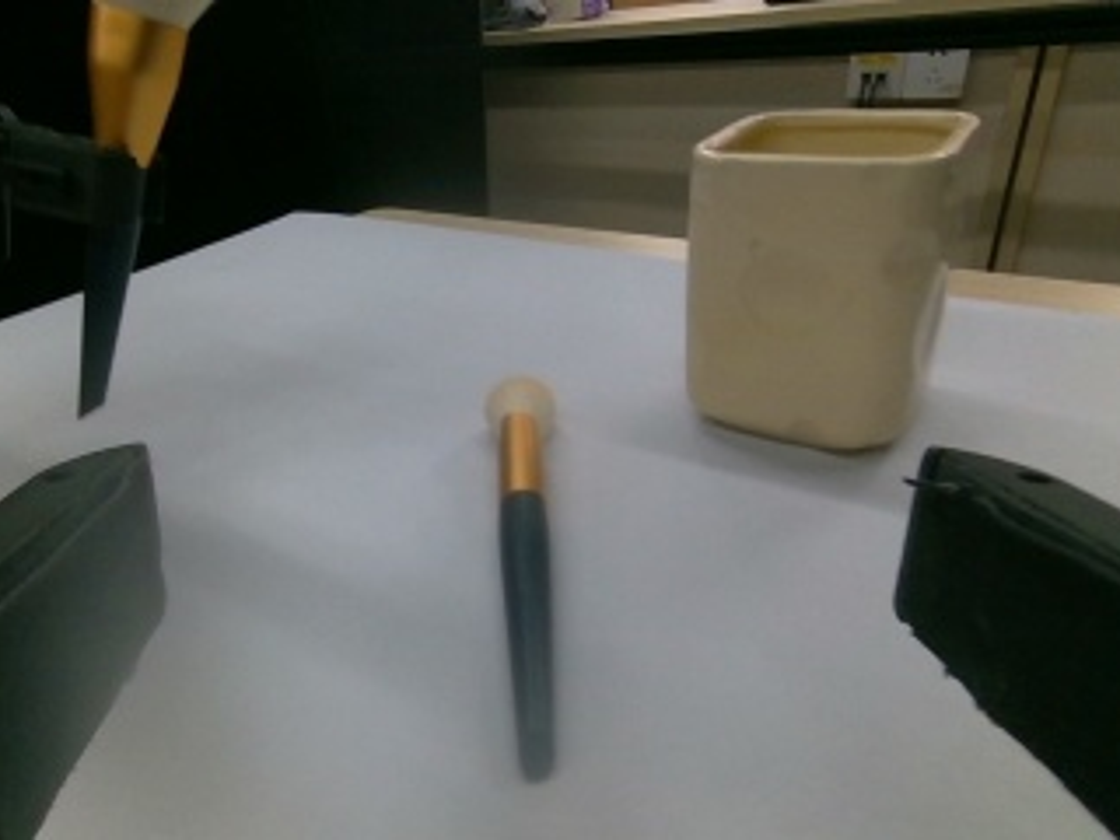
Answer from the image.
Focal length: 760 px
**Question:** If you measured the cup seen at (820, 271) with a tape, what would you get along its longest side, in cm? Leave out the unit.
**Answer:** 13.2

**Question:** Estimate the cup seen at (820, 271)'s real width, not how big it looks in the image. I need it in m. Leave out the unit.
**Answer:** 0.084

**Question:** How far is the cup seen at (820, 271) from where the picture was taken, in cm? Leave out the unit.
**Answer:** 25.0

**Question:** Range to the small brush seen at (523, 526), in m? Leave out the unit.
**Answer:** 0.245

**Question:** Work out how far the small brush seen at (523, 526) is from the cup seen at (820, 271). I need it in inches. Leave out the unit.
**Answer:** 5.1

